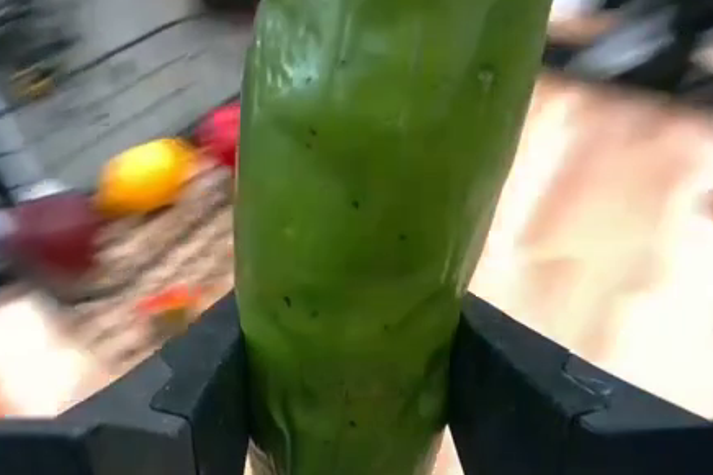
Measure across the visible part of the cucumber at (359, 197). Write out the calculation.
Physical span ≈ 3.9 cm
Edges: (239, 169), (487, 228)
Span in the image = √((487 - 239)² + (228 - 169)²) = 255 px
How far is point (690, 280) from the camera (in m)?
0.381
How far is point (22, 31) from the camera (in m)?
3.211
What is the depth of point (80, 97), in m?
2.574
